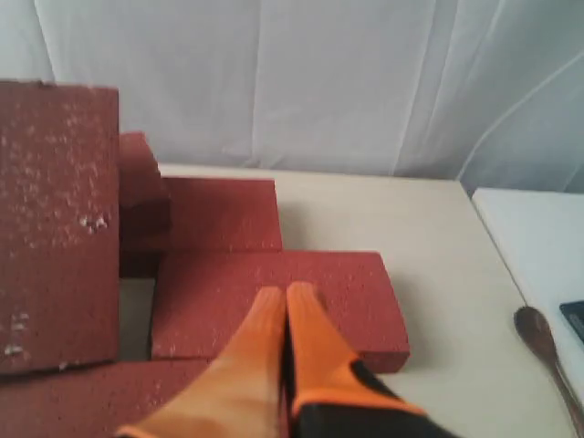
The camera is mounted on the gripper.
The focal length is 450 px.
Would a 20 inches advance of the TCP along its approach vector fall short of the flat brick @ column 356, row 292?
no
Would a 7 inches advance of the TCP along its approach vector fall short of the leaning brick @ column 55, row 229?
yes
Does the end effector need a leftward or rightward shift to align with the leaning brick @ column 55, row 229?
left
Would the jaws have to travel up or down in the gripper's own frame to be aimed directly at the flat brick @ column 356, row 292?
down
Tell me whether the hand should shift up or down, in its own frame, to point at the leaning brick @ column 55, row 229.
down
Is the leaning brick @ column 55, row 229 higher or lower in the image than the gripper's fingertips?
higher
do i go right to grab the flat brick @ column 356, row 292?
yes
